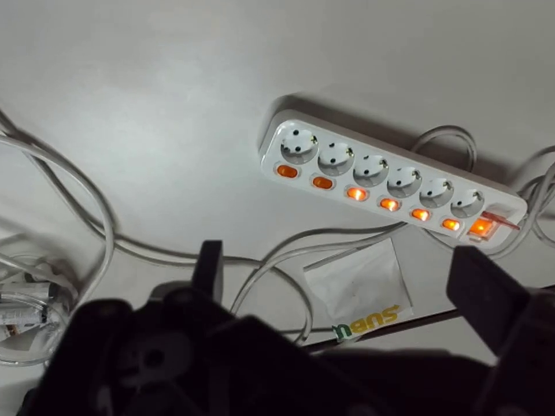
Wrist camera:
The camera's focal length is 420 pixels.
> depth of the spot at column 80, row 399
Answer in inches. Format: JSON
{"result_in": 3.0}
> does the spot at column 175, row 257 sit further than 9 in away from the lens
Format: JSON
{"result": true}
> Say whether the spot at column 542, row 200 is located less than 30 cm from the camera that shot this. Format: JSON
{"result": false}
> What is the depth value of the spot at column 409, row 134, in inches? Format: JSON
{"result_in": 19.6}
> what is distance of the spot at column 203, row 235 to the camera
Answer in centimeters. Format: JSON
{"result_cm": 53.1}
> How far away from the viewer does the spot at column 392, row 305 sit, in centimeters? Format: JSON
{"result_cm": 63.6}
